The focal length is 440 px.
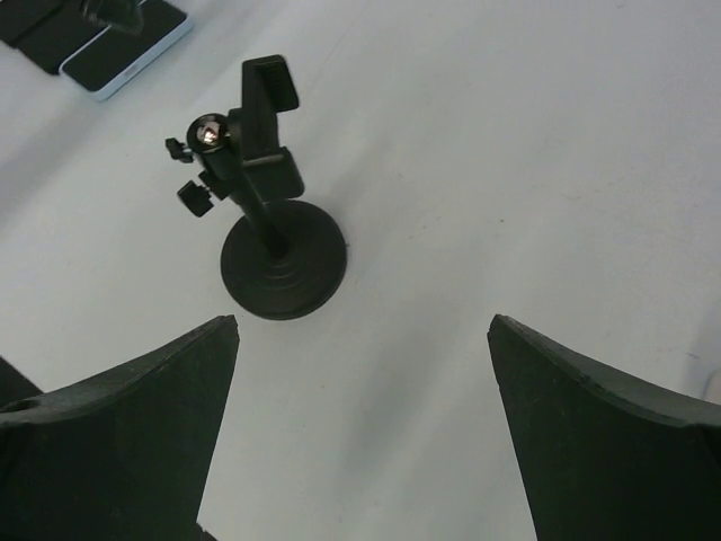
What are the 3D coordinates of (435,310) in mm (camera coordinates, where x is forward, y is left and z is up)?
(372, -59, -31)

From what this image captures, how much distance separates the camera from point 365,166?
0.43 m

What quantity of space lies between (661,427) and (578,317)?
327mm

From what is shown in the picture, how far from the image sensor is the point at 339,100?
0.46 metres

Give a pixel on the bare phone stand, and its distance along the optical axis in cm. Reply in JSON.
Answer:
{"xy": [275, 244], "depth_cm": 36.3}

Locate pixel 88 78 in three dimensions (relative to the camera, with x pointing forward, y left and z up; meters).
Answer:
(0.481, 0.306, 0.216)

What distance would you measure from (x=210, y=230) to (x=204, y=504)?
233 mm

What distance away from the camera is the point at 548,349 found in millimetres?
108

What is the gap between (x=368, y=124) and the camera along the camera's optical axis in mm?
444

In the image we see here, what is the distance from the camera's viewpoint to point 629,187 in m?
0.40

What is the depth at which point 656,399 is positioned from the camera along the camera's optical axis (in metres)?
0.08

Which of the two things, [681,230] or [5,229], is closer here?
[681,230]

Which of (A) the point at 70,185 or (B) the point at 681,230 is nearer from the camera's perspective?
(B) the point at 681,230

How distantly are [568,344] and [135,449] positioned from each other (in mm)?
341

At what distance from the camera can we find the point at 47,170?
1.492ft

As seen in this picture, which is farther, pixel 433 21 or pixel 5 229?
pixel 433 21

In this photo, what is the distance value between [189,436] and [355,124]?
38.8 centimetres

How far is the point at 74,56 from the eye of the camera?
1.628ft
